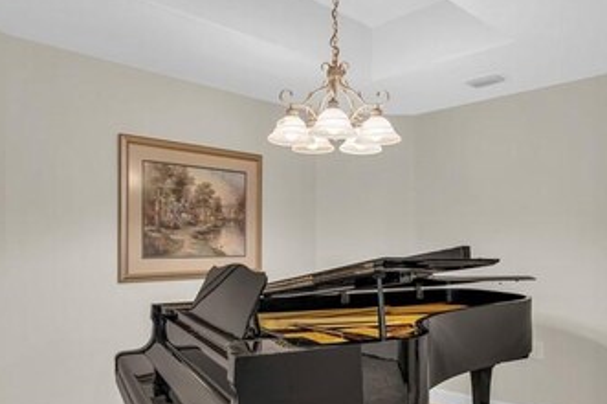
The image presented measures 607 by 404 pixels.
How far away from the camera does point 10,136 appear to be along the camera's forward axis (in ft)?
10.4

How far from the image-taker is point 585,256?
3427 mm

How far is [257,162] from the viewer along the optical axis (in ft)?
13.8

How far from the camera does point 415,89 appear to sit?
387cm

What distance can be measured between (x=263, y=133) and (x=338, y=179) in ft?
2.63

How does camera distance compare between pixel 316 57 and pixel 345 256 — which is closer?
pixel 316 57

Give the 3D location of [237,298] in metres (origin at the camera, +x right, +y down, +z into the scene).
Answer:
(-0.23, 0.36, 1.93)

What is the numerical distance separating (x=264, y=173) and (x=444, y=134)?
1.56m

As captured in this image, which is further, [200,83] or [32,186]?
[200,83]

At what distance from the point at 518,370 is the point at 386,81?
2406 millimetres

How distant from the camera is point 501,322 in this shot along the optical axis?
266 centimetres

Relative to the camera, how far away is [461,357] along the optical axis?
247 cm

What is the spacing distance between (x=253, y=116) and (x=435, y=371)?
2615 mm

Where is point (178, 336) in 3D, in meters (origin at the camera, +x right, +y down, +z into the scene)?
(-0.53, 0.60, 2.30)

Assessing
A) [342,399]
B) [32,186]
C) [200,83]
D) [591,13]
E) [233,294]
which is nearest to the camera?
[342,399]

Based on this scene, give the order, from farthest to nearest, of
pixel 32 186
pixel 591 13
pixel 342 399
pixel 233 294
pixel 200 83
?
pixel 200 83, pixel 32 186, pixel 591 13, pixel 233 294, pixel 342 399

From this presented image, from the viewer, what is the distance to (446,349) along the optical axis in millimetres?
2392

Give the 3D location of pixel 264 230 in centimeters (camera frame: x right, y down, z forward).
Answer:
(-29, 24, 425)

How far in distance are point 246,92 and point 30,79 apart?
1.41 m

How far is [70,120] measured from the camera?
336cm

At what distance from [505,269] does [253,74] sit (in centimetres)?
237

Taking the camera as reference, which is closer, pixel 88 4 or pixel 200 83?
pixel 88 4

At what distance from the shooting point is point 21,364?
3092 millimetres
